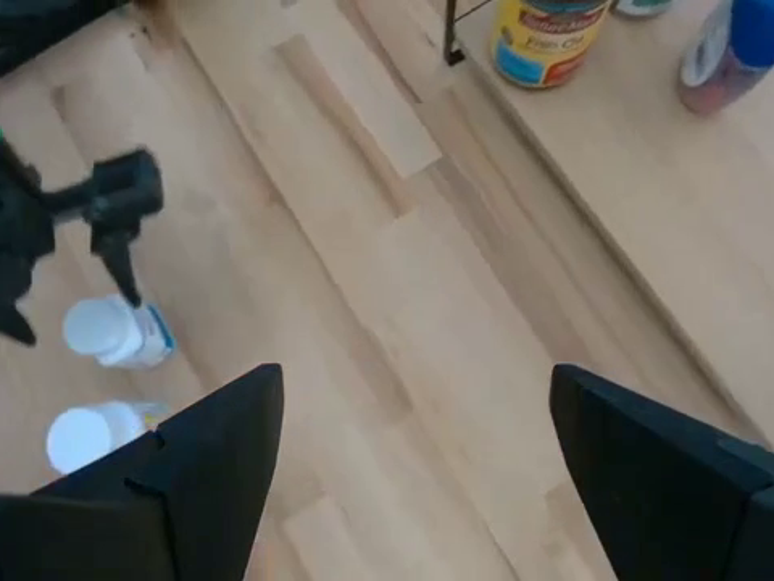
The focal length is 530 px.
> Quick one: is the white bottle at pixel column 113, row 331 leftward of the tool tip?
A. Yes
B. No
A.
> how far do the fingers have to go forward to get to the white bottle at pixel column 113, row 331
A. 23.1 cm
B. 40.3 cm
A.
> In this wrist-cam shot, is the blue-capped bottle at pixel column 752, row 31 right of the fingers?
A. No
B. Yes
B.
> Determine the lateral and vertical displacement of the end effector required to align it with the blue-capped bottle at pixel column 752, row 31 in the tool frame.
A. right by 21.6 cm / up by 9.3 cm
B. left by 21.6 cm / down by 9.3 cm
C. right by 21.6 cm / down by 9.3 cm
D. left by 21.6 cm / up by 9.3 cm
A.
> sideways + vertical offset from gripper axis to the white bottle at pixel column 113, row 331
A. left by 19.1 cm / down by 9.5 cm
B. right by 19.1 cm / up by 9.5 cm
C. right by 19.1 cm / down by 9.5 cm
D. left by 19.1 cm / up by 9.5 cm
A.
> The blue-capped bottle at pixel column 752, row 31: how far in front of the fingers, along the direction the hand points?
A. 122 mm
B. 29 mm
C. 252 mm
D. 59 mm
C.
